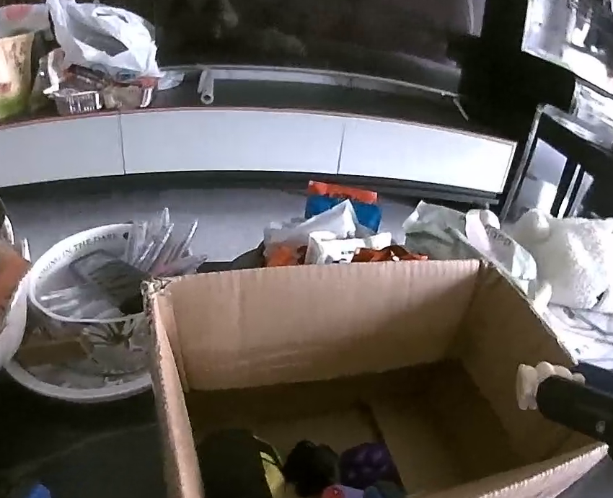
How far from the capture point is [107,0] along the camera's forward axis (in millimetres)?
1203

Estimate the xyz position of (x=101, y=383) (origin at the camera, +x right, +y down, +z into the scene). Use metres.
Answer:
(-0.161, 0.103, 0.312)

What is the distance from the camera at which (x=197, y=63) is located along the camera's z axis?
54.45 inches

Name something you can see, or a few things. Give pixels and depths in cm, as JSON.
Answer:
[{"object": "open cardboard box", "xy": [347, 326], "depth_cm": 26.6}, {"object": "dark tabletop", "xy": [73, 441], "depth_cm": 28.0}]

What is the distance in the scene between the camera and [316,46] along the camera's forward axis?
145.2 centimetres

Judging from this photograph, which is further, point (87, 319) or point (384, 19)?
point (384, 19)

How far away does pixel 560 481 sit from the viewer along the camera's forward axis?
0.592 feet

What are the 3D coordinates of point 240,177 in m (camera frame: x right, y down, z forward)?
(-0.192, -0.221, 1.346)

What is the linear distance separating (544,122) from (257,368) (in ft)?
6.85

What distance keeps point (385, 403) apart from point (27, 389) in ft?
1.01

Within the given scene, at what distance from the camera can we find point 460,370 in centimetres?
31.3

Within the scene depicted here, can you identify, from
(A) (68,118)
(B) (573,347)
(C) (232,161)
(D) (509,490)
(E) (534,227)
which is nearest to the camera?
(D) (509,490)

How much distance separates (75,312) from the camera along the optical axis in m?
0.31

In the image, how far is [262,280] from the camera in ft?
0.78

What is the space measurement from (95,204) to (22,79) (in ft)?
1.63

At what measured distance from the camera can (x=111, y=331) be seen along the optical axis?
30.1 cm

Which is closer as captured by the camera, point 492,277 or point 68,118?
point 492,277

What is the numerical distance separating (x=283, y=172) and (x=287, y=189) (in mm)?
180
